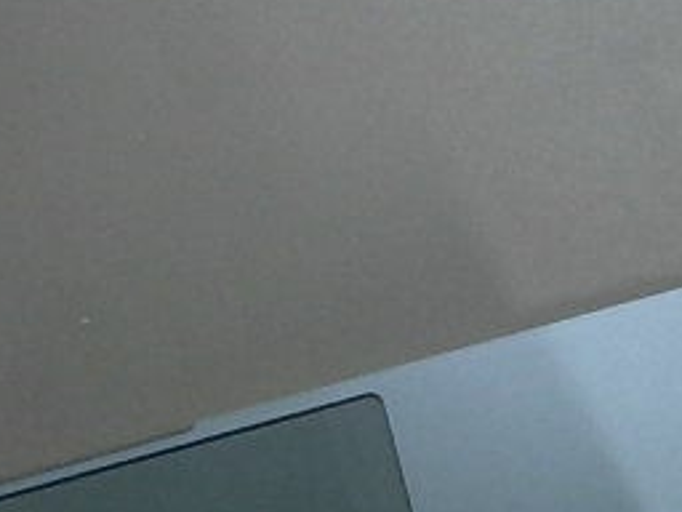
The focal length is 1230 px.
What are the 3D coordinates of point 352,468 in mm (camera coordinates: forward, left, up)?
(274, -3, -47)

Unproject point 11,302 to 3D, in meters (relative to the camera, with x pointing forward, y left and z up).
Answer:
(0.302, 0.077, -0.011)

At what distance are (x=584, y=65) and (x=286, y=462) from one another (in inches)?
4.70

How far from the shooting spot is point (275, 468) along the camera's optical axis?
0.905 ft

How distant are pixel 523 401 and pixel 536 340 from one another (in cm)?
1.4

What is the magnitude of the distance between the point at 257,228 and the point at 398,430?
0.201 feet

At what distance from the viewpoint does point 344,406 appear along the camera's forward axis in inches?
10.91

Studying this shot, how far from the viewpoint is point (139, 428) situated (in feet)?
0.953

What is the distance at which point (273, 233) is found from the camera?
29.8 cm

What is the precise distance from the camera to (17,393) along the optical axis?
11.67 inches

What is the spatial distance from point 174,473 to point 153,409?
0.019 meters

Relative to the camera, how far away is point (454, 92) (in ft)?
0.989

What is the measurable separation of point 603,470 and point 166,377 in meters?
0.103

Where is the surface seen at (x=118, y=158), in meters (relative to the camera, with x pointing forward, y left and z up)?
(0.308, 0.054, 0.024)

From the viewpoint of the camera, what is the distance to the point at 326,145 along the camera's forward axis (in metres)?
0.302

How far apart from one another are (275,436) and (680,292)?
0.097 metres

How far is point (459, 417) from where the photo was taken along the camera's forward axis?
0.897ft

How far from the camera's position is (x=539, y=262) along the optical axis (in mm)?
288
